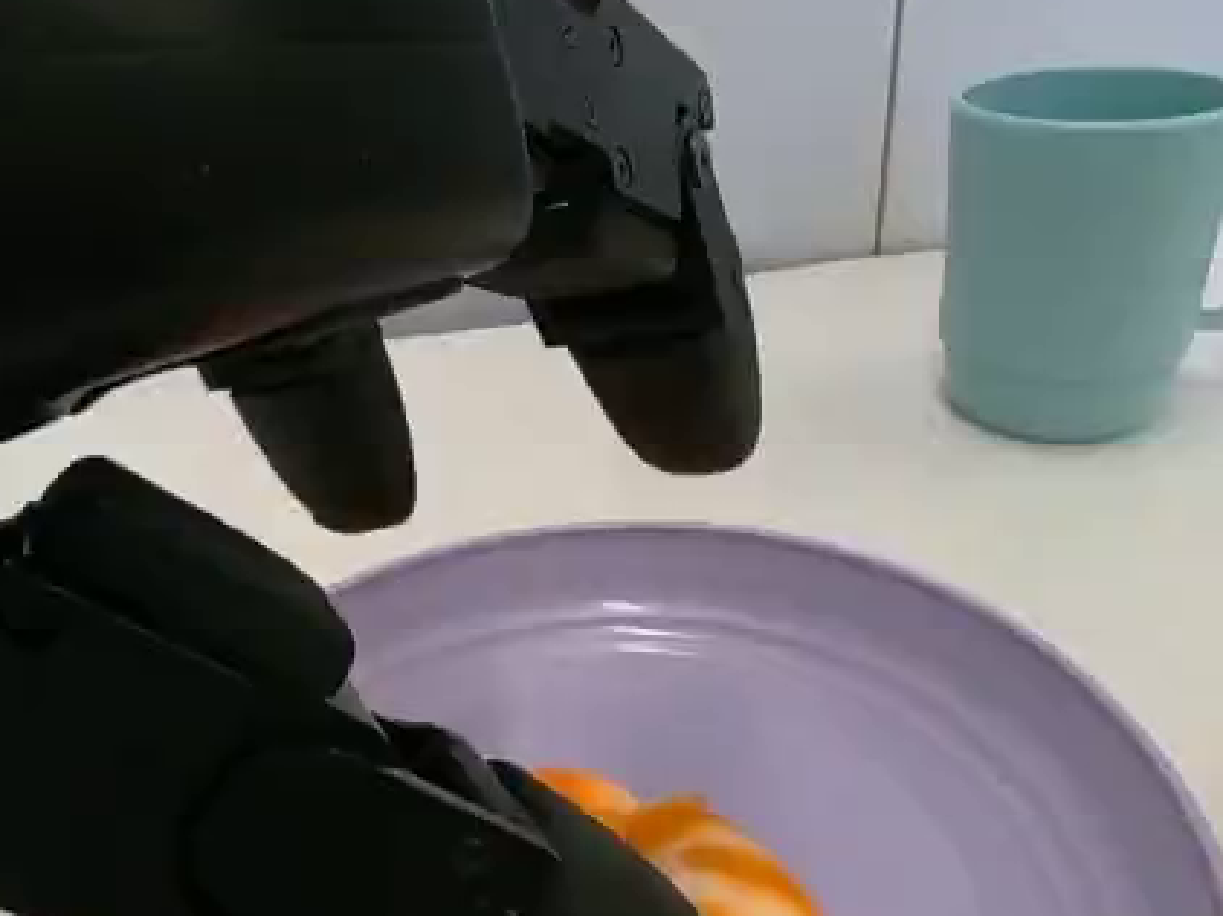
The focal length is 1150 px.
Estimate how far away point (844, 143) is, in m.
0.476
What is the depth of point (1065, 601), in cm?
29.4
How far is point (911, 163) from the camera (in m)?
0.485
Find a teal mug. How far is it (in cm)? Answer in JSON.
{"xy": [1091, 181], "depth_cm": 31.2}
